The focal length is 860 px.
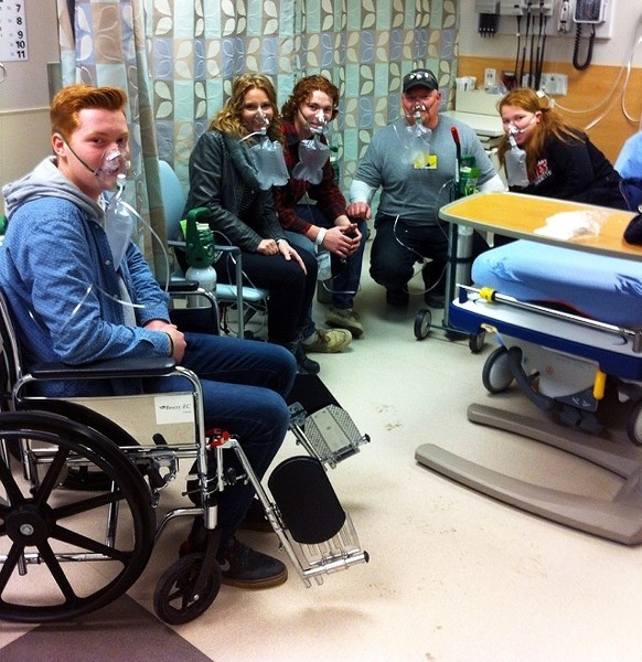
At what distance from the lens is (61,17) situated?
8.54 ft

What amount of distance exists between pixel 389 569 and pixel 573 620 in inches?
17.5

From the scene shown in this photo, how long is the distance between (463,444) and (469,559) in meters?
0.60

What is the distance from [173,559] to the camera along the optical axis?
217 centimetres

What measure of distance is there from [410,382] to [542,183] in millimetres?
873

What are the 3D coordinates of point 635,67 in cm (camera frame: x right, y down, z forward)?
(147, -123, 401)

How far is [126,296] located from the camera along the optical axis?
2.00 m

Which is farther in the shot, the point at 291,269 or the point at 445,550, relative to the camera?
the point at 291,269

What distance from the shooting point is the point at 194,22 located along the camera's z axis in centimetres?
318

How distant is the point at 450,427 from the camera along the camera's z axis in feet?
9.27

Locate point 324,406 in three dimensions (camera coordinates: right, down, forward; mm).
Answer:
(10, 193, 2197)

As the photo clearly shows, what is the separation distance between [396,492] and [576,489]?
52cm

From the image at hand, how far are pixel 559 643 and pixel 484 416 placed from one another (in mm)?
1011

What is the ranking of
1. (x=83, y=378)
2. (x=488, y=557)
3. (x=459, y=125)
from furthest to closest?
(x=459, y=125) > (x=488, y=557) > (x=83, y=378)

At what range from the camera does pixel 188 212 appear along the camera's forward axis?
3002 millimetres

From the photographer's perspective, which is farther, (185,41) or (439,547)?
(185,41)

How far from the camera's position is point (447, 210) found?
2412 millimetres

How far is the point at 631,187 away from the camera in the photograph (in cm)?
224

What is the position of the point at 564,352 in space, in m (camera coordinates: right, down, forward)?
(0.70, 0.06, 2.46)

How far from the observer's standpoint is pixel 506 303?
2.58m

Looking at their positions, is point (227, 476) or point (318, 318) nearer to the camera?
point (227, 476)

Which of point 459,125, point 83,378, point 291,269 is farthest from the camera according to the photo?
point 459,125

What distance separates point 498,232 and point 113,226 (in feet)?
3.16
